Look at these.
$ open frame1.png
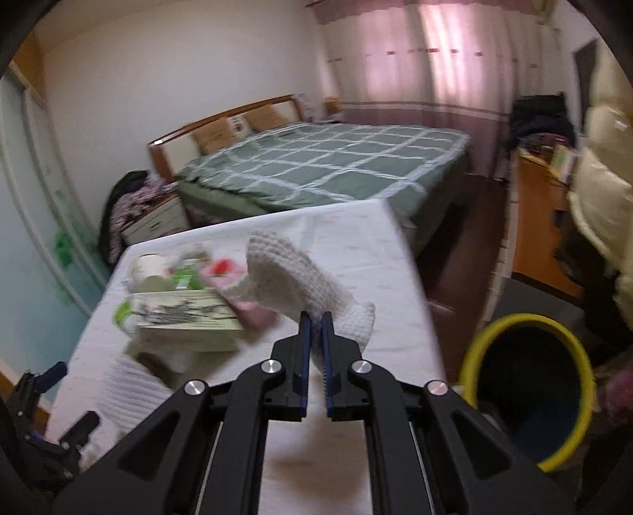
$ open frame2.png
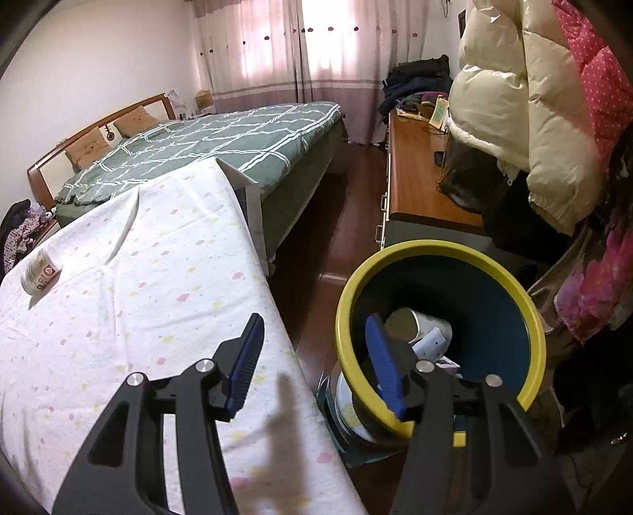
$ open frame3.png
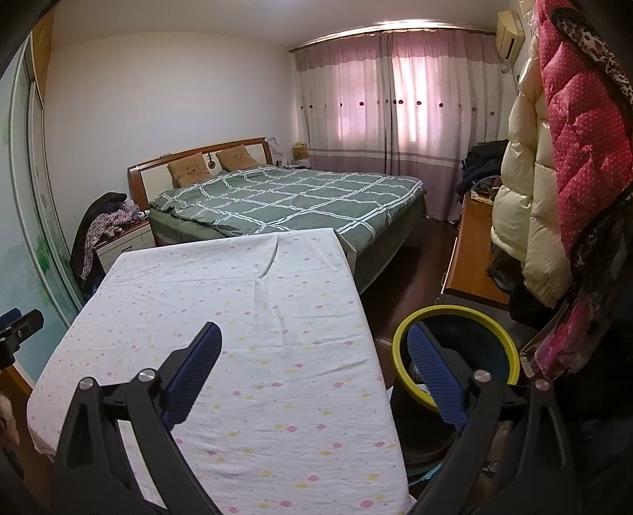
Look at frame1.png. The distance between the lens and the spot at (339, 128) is 7.4 feet.
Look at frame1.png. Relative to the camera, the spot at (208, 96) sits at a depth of 6.6 feet.
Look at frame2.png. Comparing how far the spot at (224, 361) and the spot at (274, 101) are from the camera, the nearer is the spot at (224, 361).
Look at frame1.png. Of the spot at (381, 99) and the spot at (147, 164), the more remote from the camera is the spot at (381, 99).
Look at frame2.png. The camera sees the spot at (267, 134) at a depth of 3.7 feet.
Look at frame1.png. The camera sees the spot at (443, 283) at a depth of 4.2 feet.
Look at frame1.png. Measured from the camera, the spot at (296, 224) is 1.4 feet away.
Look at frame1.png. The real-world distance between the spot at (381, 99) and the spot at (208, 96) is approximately 6.8 feet.
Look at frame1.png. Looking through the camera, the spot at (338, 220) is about 1.3 feet away.
